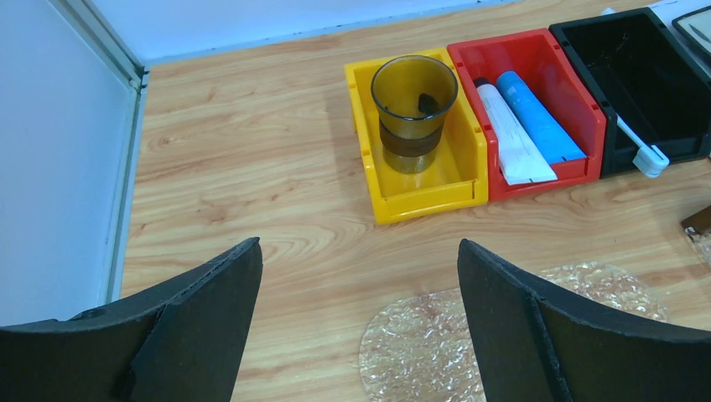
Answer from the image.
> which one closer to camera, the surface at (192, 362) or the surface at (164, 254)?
the surface at (192, 362)
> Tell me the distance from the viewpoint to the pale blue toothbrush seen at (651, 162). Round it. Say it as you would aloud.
thirty-five centimetres
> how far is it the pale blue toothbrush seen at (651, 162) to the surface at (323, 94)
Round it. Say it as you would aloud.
thirty-eight centimetres
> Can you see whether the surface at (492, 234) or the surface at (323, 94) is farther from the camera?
the surface at (323, 94)
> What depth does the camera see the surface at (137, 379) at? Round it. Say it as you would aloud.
seven centimetres
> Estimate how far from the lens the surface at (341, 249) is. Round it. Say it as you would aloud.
forty centimetres
